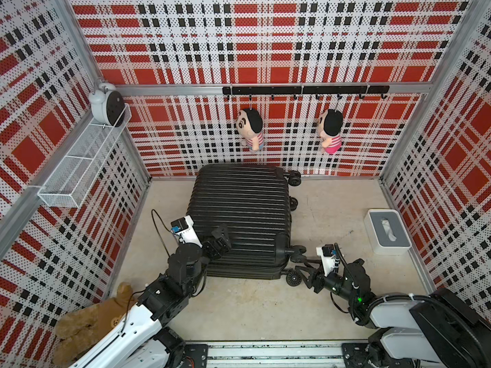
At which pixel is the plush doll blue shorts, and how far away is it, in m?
(250, 122), 0.925 m
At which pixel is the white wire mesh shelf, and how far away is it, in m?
(68, 186), 0.697 m
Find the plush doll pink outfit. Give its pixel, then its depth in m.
(330, 123), 0.957 m
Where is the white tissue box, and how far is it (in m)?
(388, 234), 0.965 m
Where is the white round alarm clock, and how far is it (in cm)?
(108, 106), 79.4 cm
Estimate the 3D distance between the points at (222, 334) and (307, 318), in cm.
28.2
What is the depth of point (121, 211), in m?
1.063
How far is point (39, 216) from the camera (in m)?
0.661
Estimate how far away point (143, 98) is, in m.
0.957
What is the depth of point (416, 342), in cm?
53.4
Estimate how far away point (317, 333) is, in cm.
80.7
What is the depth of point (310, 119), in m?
1.055
